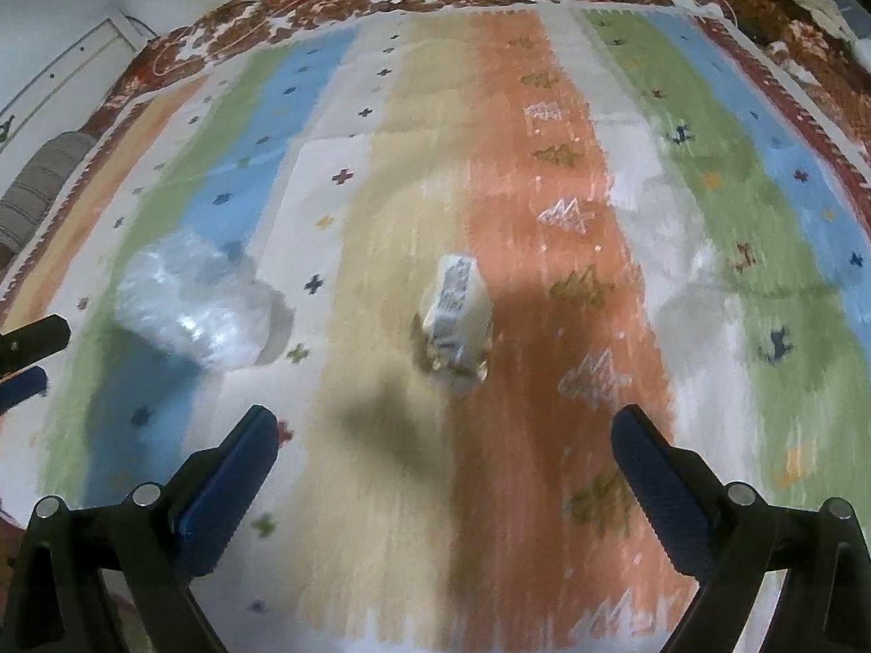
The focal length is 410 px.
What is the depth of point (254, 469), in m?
0.086
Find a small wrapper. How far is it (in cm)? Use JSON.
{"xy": [453, 324], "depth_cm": 24.0}
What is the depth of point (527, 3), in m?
0.614
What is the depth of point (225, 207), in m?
0.380
